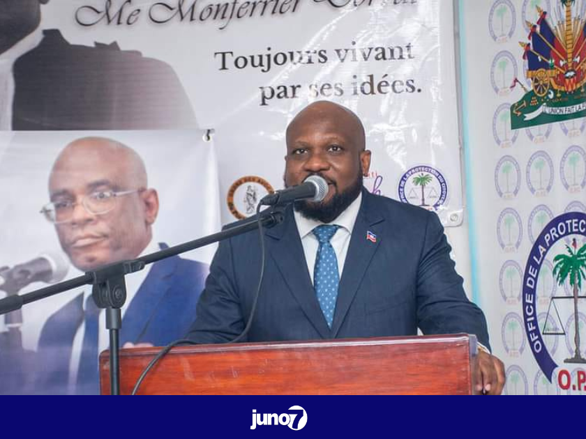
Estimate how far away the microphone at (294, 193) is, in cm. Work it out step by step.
Edges: (261, 199), (327, 193)
Actual size parallel to the image plane ≈ 16.1 cm
Size in the image = √((327 − 261)² + (199 − 193)²) = 66 px
Focal length ≈ 910 px
Depth = focal length × actual size / size in the image = 910 × 16.1 / 66 = 222.0 cm
